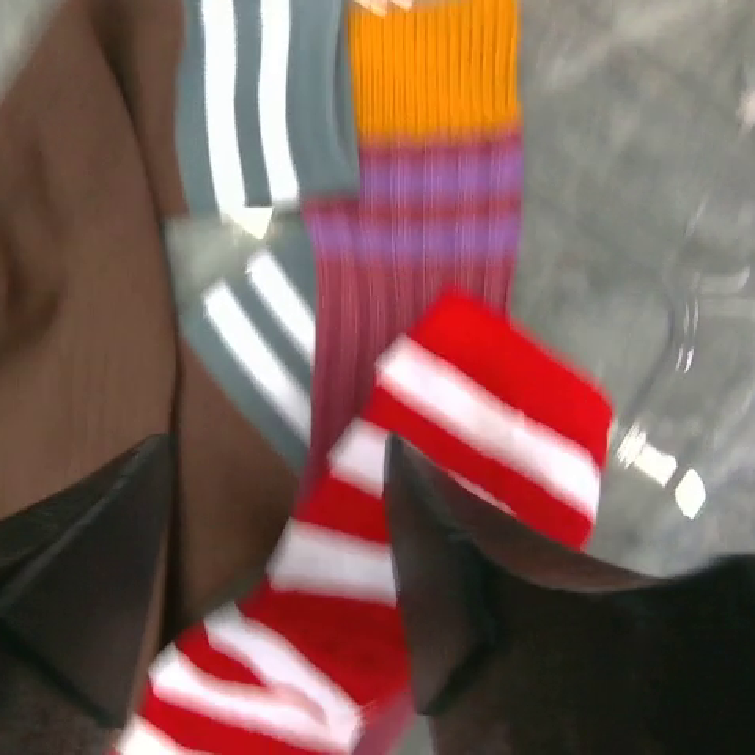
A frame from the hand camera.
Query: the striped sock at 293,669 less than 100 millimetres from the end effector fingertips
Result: Yep
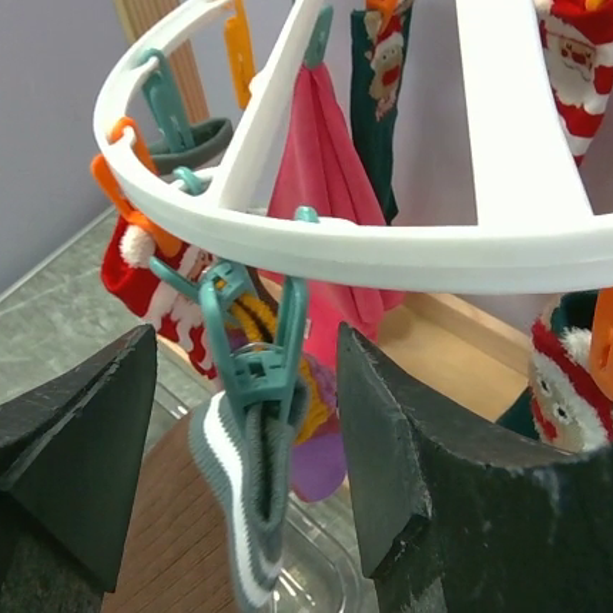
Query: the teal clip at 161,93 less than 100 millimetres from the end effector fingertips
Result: Nope
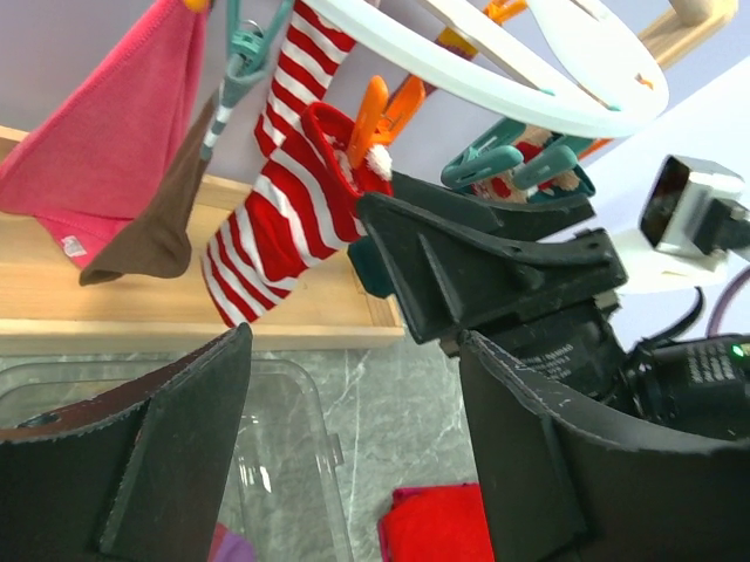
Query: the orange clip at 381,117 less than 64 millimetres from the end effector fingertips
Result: Nope
